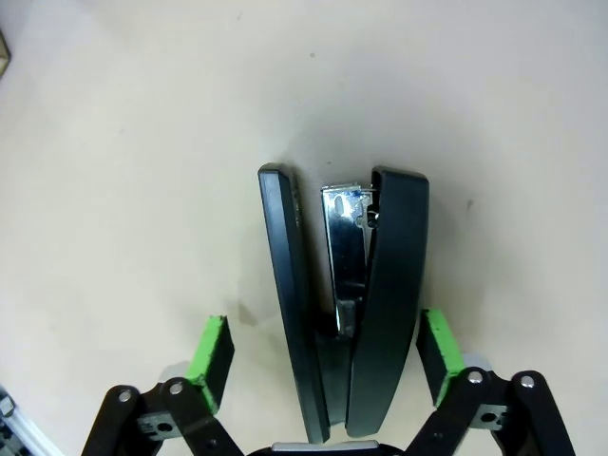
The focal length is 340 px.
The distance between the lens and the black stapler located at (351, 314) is 125 millimetres.
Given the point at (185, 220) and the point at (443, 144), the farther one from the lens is the point at (185, 220).
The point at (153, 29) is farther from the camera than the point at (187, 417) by 48 millimetres.
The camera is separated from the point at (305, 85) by 130 millimetres.
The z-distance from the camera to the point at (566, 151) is 122 millimetres.
